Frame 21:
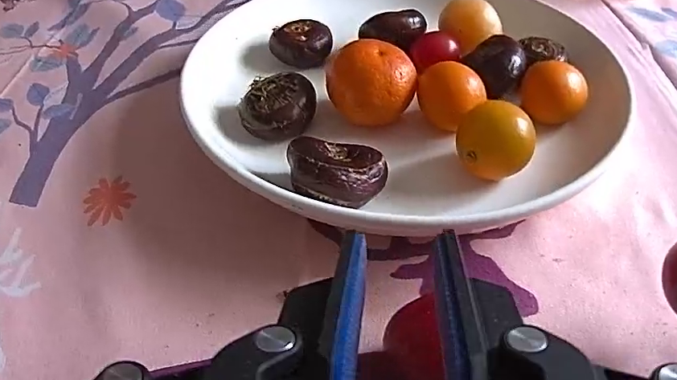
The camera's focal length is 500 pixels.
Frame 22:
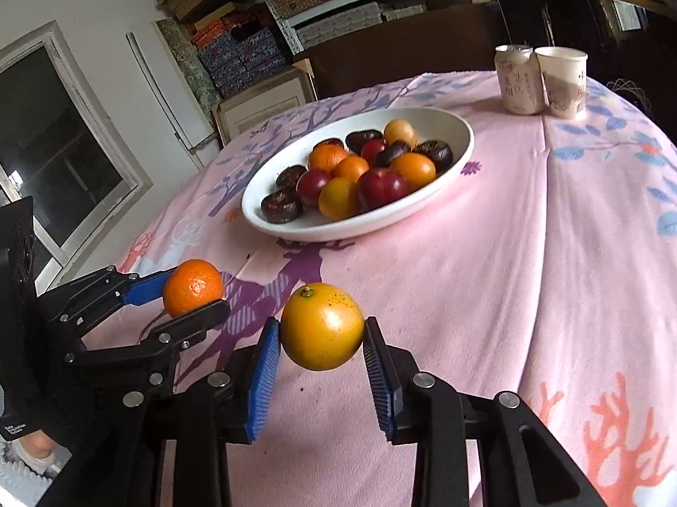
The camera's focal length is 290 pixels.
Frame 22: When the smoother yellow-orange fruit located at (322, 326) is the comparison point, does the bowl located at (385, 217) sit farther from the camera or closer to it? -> Farther
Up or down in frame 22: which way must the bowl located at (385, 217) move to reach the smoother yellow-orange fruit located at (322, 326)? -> Down
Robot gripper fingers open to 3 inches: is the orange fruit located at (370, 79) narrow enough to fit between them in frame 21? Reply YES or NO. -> YES
